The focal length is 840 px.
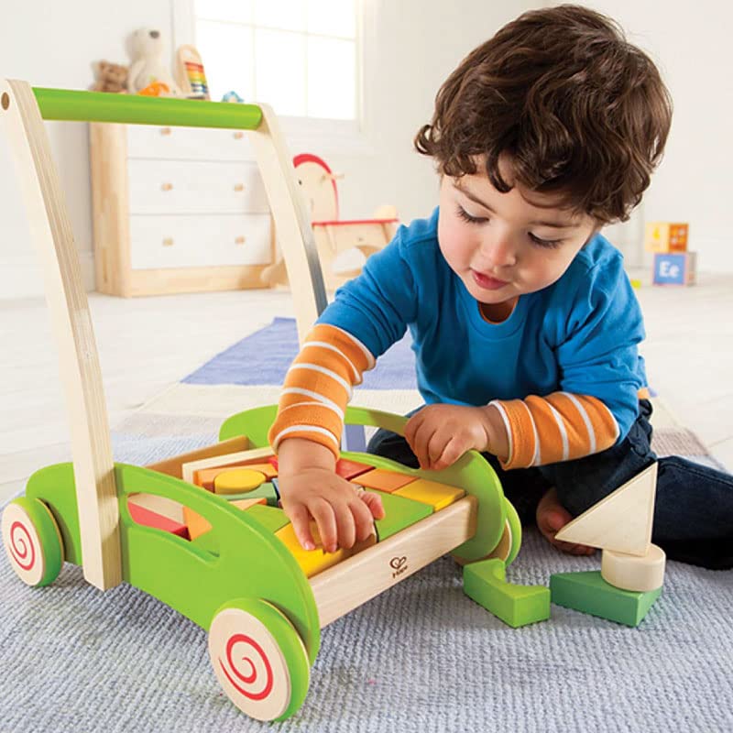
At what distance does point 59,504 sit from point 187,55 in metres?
2.29

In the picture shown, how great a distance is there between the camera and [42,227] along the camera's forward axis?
0.58 meters

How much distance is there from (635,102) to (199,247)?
86.4 inches

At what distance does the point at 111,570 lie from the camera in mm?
604

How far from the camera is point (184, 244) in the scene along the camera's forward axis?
2.63 meters

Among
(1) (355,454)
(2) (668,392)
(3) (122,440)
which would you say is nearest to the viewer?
(1) (355,454)

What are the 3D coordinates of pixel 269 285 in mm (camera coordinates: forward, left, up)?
(2809, 322, 270)

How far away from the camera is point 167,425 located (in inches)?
44.9

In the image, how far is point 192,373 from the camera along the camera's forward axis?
4.83ft

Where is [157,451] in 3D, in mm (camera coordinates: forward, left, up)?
(1008, 250, -101)

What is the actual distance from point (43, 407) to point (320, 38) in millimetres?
2282

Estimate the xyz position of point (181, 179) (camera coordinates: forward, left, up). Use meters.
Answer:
(2.60, 0.57, 0.58)

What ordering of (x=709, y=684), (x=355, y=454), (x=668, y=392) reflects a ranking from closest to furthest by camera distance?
(x=709, y=684) < (x=355, y=454) < (x=668, y=392)

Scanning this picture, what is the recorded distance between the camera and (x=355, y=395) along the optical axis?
52.0 inches

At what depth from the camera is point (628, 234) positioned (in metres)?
3.56

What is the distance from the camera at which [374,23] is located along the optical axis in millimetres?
3166

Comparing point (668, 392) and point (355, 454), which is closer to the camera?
point (355, 454)

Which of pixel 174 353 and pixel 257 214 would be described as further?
pixel 257 214

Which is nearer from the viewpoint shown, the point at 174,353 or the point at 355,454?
the point at 355,454

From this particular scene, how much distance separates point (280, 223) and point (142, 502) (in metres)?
0.29

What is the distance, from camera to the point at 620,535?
24.0 inches

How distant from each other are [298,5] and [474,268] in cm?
270

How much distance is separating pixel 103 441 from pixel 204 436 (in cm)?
50
